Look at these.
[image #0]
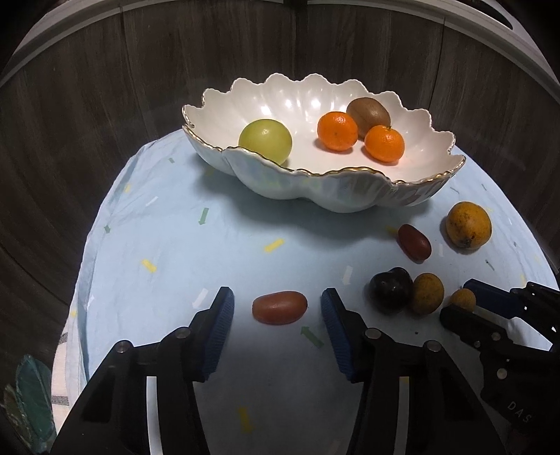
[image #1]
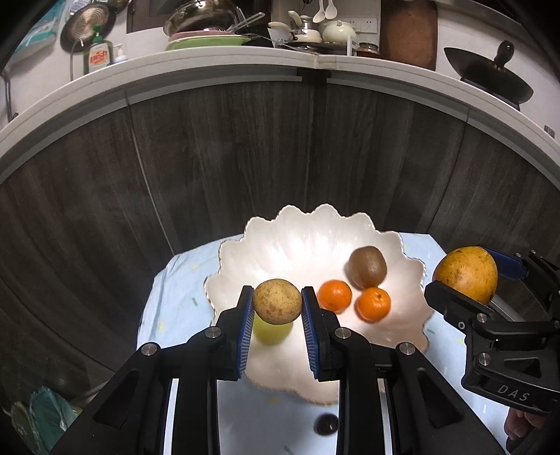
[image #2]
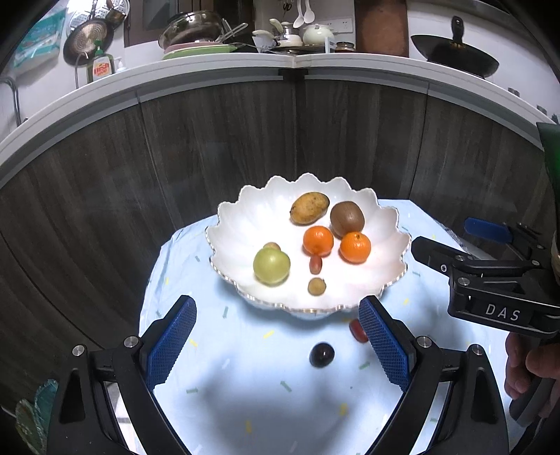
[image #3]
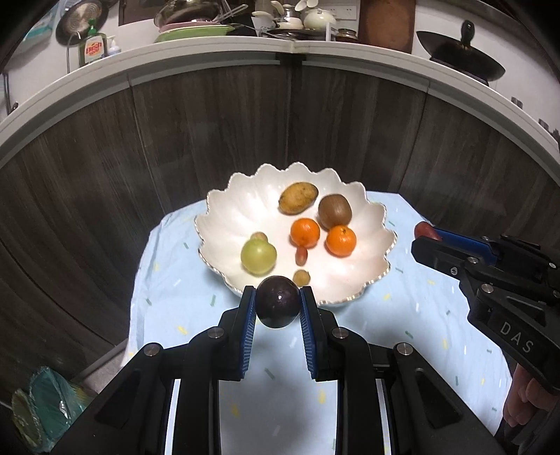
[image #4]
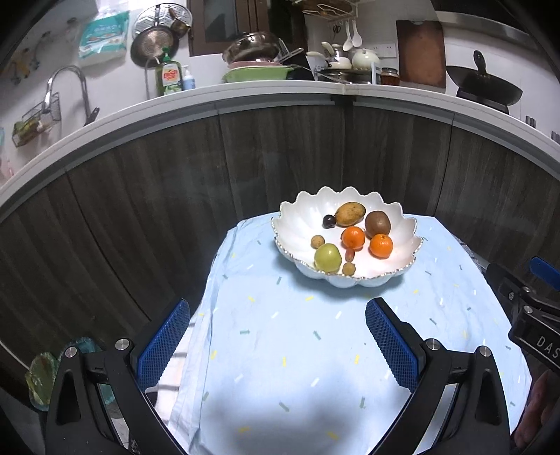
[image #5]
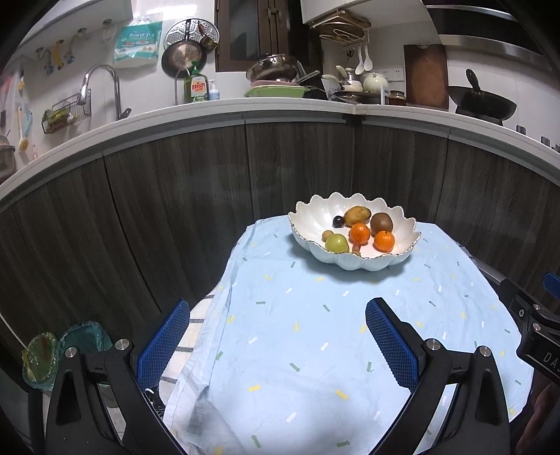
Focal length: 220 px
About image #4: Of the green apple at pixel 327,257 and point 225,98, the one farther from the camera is point 225,98.
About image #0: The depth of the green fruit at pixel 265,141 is 0.162 metres.
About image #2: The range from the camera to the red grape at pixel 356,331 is 0.222 metres.
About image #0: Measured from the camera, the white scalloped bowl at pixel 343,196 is 0.115 metres away.
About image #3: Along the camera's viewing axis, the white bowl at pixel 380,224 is 0.306 metres out.
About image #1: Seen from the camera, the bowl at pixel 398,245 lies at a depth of 0.287 metres.
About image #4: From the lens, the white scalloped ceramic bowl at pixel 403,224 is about 0.391 metres away.
